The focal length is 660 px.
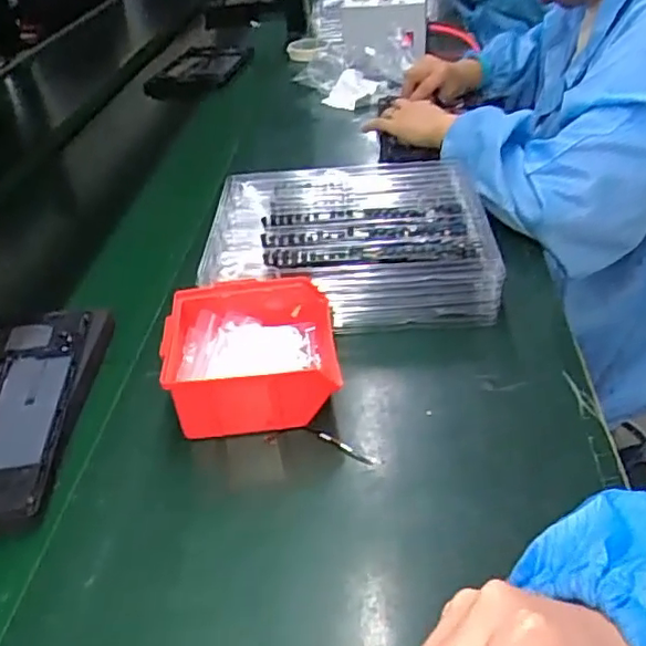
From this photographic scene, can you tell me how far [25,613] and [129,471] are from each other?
11.8 centimetres

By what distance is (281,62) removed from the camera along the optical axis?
48.32 inches

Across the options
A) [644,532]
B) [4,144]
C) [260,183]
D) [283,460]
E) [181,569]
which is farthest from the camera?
[4,144]

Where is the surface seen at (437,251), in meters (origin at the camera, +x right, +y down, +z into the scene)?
(0.105, -0.066, 0.605)

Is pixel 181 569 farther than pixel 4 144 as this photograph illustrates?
No

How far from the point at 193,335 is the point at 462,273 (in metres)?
0.244

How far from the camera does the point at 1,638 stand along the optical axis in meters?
0.407

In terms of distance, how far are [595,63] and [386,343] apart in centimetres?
41.7

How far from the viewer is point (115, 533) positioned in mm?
460

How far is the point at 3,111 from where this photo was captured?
4.311 ft

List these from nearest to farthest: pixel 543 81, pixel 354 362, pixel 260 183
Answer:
pixel 354 362, pixel 260 183, pixel 543 81

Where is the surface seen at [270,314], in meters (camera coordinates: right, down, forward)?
(-0.047, -0.007, 0.590)

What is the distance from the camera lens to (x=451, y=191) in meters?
0.699

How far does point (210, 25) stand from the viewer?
154.4 centimetres

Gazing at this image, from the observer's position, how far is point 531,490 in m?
0.464

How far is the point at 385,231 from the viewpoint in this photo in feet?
2.109

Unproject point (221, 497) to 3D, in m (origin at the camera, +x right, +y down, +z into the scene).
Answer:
(-0.073, 0.126, 0.477)

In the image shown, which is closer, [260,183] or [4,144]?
[260,183]

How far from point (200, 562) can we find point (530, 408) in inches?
10.90

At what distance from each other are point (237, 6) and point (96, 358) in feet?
4.140

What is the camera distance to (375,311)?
60.4 cm

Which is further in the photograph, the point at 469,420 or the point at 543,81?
the point at 543,81

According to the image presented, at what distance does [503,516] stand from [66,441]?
0.335 metres
